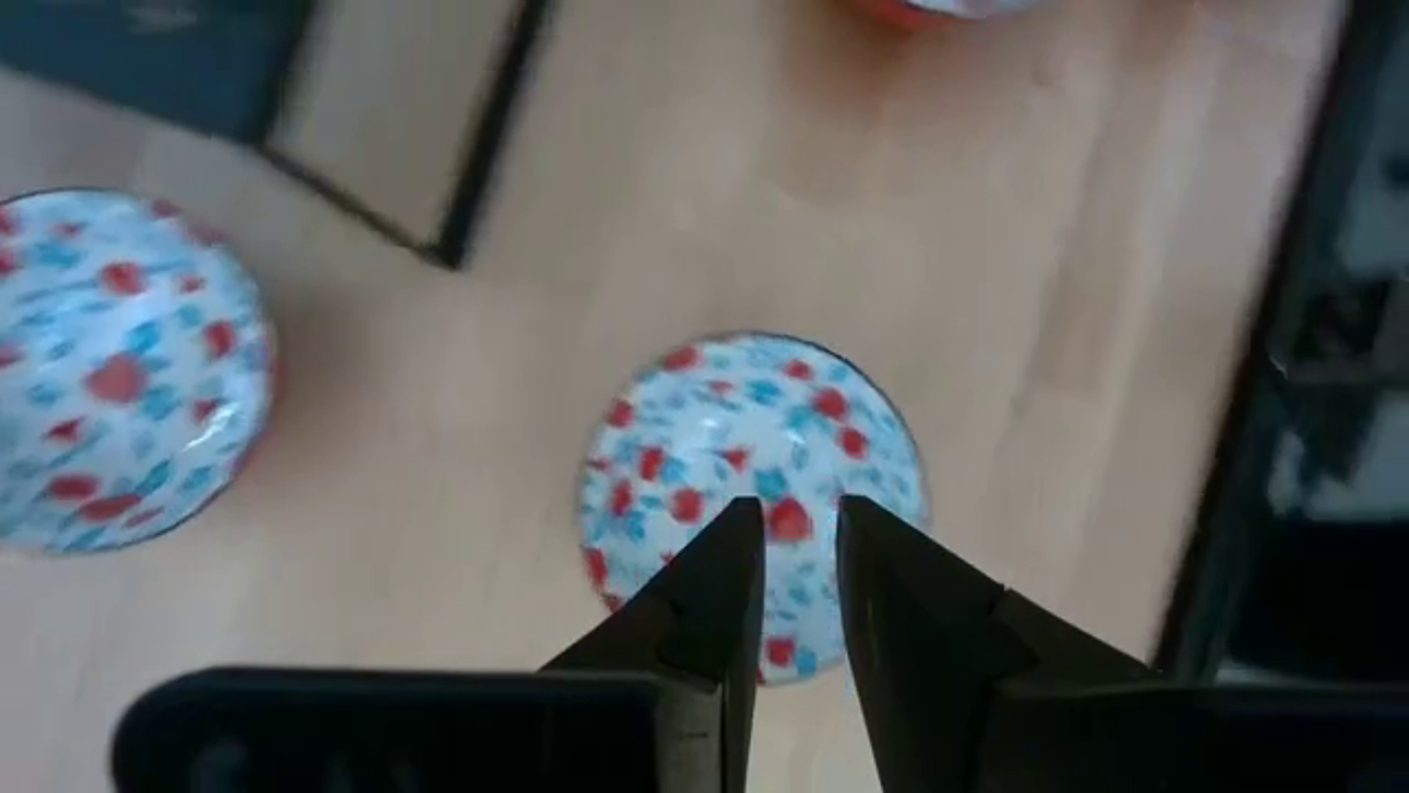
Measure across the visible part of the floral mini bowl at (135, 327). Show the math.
Actual size ≈ 11.4 cm
Opposite edges: (136, 199), (136, 540)
Size in the image = 540 - 199 = 341 px
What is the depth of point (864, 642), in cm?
8.4
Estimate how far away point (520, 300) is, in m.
0.297
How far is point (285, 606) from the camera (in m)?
0.288
